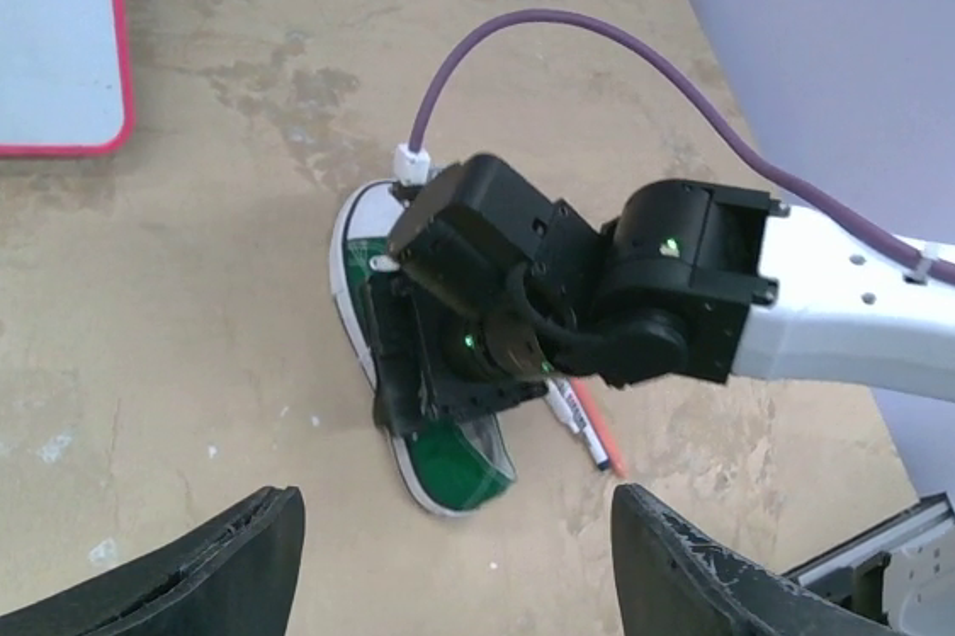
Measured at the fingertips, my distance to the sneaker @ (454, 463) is 35.7 centimetres.
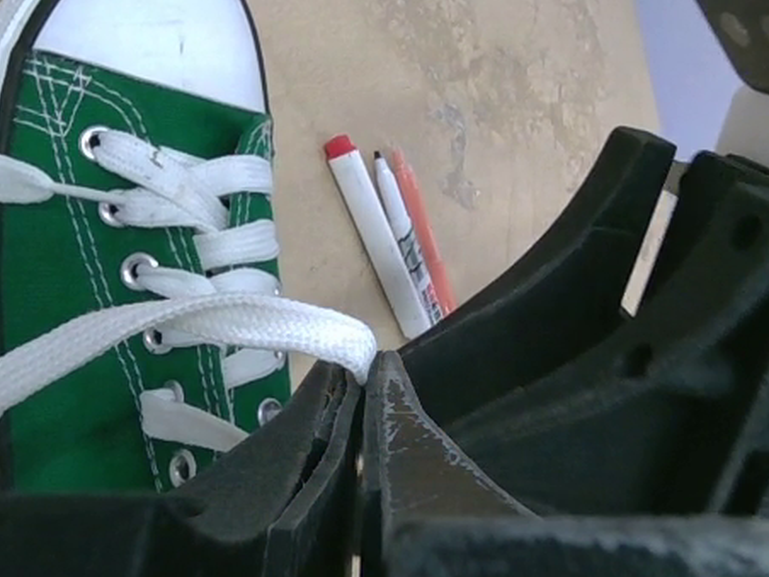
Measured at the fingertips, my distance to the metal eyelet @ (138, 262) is 7.1 centimetres.
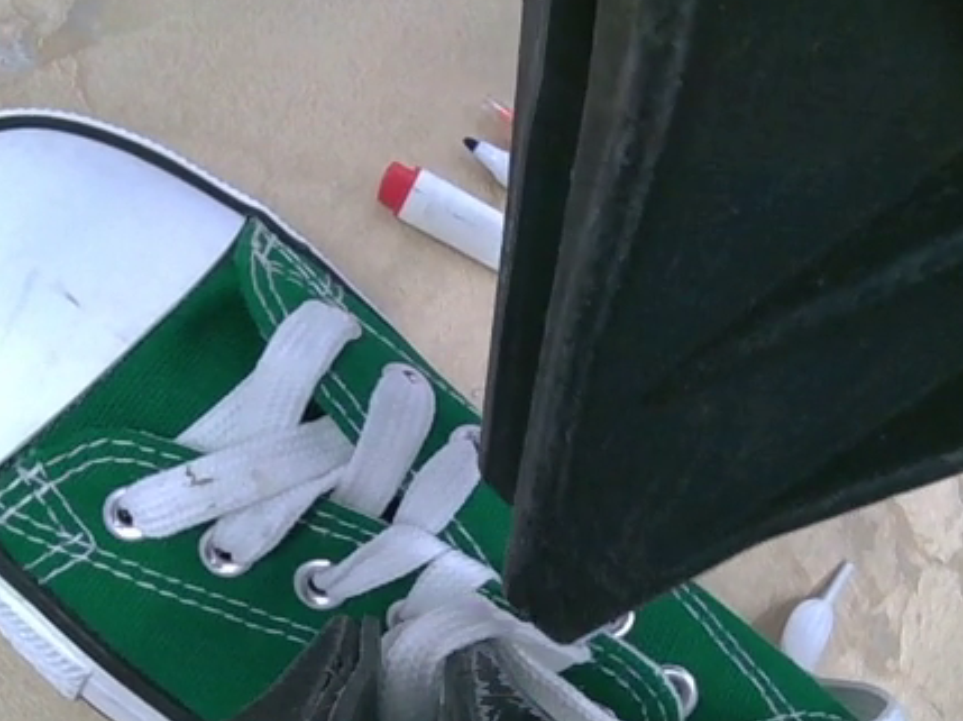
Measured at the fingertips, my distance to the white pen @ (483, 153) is 13.9 centimetres.
